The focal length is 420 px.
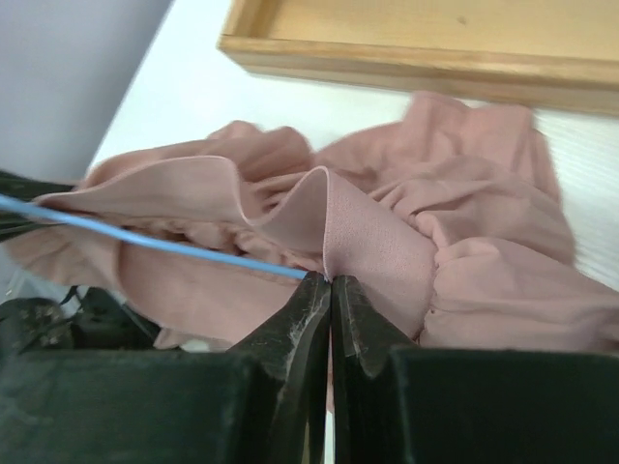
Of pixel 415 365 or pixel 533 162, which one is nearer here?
pixel 415 365

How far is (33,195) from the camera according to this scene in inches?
9.03

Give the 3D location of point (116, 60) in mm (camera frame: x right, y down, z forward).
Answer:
(-283, -253, 629)

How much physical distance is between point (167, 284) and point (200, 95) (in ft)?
1.156

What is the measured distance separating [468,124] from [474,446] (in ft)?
1.175

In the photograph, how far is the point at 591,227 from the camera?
11.23 inches

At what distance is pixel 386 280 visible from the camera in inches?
7.20

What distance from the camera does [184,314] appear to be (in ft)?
0.788

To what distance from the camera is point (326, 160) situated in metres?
0.381

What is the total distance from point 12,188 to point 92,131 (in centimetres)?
47.5

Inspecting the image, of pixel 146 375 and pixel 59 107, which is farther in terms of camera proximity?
pixel 59 107

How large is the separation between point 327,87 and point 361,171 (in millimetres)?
119

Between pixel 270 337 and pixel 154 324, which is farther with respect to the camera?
pixel 154 324

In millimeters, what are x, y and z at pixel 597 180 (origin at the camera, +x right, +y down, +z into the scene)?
(210, -38, 289)

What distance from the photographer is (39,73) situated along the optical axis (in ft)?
1.865

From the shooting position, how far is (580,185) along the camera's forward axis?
294 millimetres

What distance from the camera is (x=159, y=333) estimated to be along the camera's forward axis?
49.3 centimetres

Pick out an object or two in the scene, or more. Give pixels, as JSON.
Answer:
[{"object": "hanger wire", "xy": [125, 232]}]
